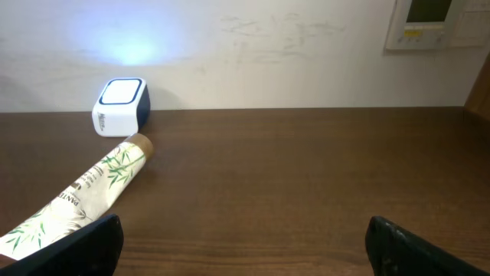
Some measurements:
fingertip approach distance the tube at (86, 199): 166 millimetres
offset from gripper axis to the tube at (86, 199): 190 millimetres to the left and 121 millimetres down
